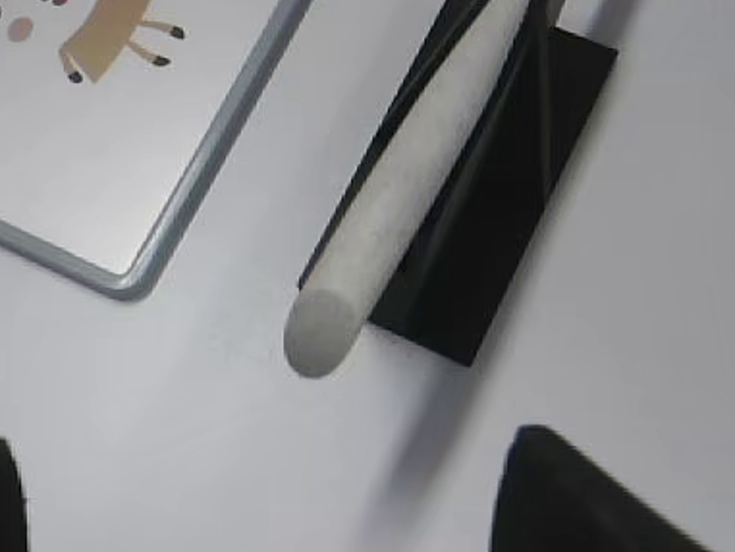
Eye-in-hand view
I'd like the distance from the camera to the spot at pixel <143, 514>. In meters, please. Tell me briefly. The z-distance from the camera to the spot at pixel <143, 514> is 0.362 m.
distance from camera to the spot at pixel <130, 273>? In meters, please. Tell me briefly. The spot at pixel <130, 273> appears at a camera distance of 0.386 m.
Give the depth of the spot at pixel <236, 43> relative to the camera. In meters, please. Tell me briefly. Along the camera's viewing axis, the spot at pixel <236, 43> is 0.421 m out.
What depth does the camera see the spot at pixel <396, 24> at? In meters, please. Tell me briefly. The spot at pixel <396, 24> sits 0.431 m from the camera.
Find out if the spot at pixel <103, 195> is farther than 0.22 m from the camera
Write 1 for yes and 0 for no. 1
